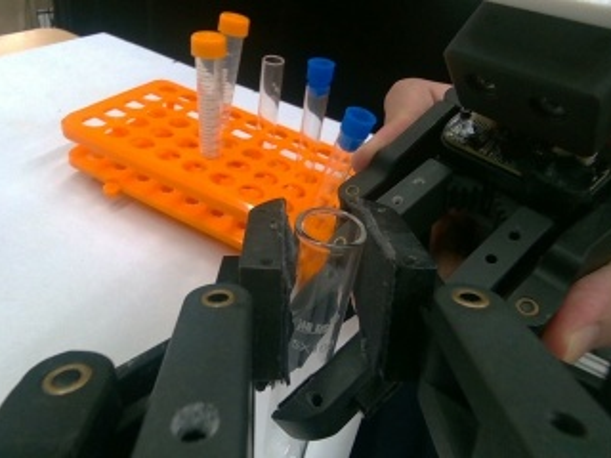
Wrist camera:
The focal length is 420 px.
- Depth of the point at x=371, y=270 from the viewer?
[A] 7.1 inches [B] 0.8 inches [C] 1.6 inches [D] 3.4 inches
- D
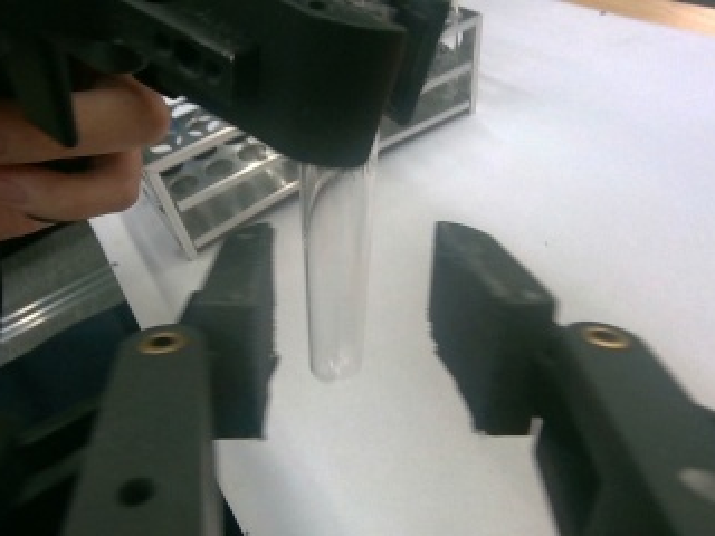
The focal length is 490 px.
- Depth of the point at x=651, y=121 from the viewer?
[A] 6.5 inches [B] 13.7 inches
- B
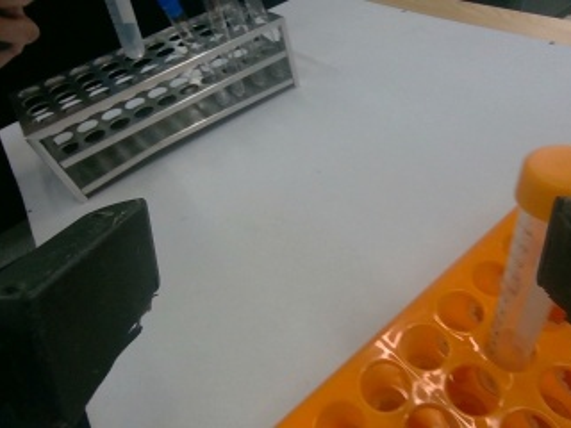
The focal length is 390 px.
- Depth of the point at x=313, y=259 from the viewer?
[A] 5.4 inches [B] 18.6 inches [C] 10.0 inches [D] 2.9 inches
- C
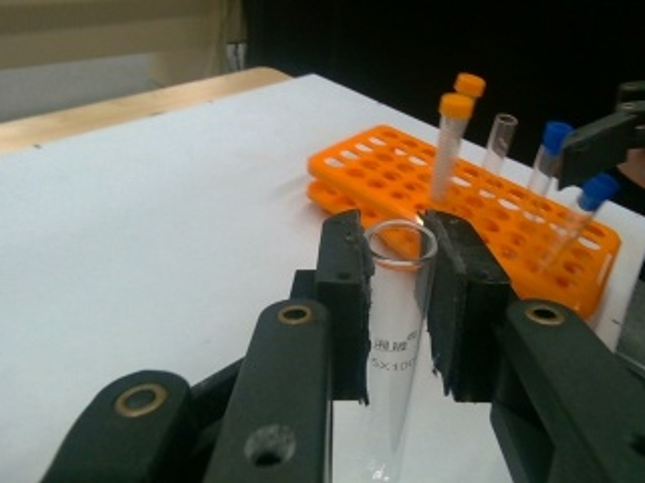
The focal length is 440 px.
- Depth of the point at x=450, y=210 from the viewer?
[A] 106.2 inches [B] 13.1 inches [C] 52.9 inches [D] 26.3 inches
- B
